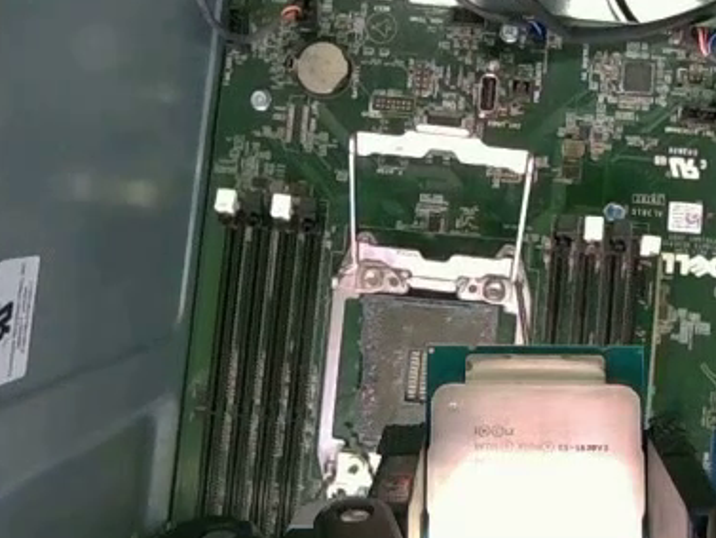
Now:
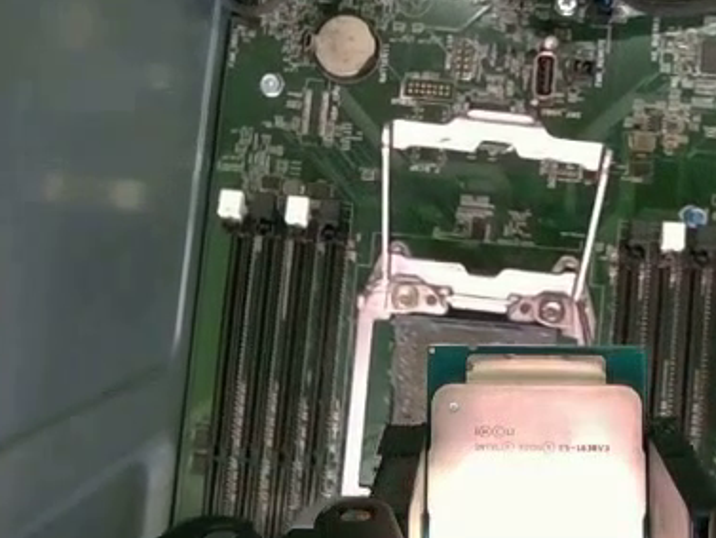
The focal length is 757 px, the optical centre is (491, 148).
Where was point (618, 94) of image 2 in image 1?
[552, 108]
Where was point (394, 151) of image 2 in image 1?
[359, 157]
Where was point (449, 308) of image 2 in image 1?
[408, 288]
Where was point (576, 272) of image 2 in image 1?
[513, 258]
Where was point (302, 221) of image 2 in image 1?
[286, 215]
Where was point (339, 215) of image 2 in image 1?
[316, 210]
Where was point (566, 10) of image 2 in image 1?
[510, 37]
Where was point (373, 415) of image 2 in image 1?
[345, 378]
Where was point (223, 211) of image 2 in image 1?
[219, 207]
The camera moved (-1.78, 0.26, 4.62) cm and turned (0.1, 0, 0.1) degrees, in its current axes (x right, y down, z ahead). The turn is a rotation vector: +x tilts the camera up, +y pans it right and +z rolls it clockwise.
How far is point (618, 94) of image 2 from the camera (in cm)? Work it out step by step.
Same point in image 1: (552, 108)
Lens distortion: small
With the camera's turn undone = (552, 108) rotated by (-0.1, 0, -0.1) degrees = (552, 109)
Parallax in x = 552 - 618 = -66 px
Pixels from centre = 552 - 491 = 61 px
Depth = (focal length * move right - pixels from centre * move ahead) / parallax = (757 * (-1.78) - 61 * 4.62) / (-66) = (-1347.46 - 281.82) / (-66) = -1629.28 / (-66) = 24.7 cm
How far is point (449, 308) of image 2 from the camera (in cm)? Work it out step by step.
Same point in image 1: (408, 288)
Lens distortion: small
With the camera's turn undone = (408, 288) rotated by (-0.1, 0, -0.1) degrees = (408, 290)
Parallax in x = 408 - 449 = -41 px
Pixels from centre = 408 - 491 = -83 px
Depth = (focal length * move right - pixels from centre * move ahead) / parallax = (757 * (-1.78) - (-83) * 4.62) / (-41) = (-1347.46 - (-383.46)) / (-41) = -964 / (-41) = 23.5 cm
